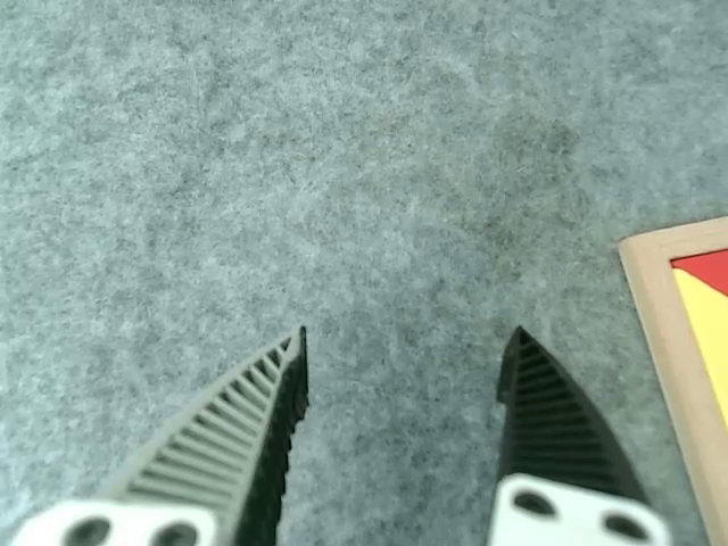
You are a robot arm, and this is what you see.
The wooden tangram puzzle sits 15.3 cm from the camera.
